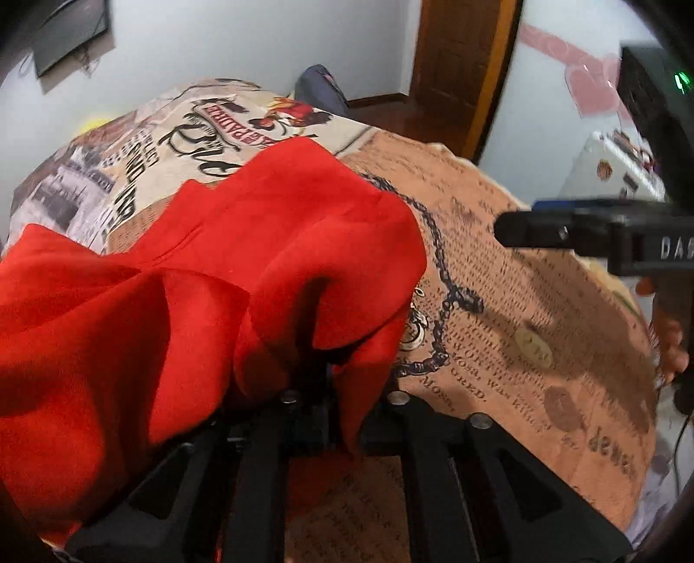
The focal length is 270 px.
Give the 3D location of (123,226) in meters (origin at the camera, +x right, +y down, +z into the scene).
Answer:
(-0.240, -0.056, 0.205)

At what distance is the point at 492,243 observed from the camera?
237mm

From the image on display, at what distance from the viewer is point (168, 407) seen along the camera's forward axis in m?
0.064

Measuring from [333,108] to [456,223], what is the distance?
1310 mm

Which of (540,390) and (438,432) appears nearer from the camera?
(438,432)

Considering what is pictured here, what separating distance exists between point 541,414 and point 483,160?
1.209 m

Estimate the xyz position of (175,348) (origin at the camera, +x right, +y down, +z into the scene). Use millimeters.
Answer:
(-62, 25, 78)

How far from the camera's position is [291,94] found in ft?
3.986

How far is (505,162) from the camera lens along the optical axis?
92.3 cm

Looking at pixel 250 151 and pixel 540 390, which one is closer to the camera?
pixel 540 390

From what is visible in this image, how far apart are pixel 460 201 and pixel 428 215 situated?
46 mm

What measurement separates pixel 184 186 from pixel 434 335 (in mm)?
230

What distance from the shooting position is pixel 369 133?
387 millimetres

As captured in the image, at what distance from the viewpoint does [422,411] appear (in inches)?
2.95

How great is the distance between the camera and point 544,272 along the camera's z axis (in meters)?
0.212

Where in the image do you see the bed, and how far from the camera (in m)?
(541,303), 0.194 m

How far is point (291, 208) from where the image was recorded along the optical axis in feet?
0.521

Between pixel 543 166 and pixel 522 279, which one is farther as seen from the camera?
pixel 543 166
